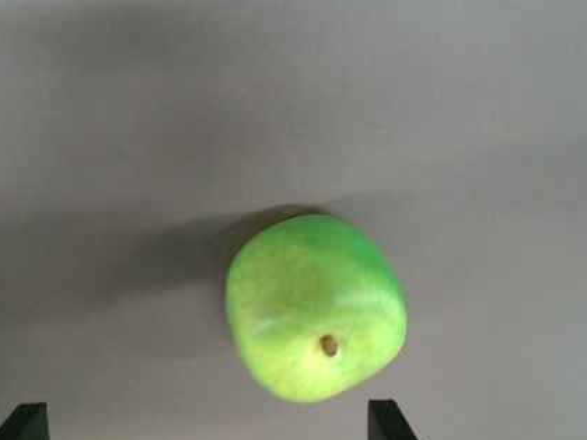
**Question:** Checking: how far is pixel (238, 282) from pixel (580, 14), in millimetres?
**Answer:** ~195 millimetres

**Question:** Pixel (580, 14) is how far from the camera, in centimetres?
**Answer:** ~25 centimetres

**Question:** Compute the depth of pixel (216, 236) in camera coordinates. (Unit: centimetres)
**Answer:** ~27 centimetres

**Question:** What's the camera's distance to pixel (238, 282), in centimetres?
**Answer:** ~24 centimetres

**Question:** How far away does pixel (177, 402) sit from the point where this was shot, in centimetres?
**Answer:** ~31 centimetres

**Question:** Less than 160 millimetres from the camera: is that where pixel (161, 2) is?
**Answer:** nope

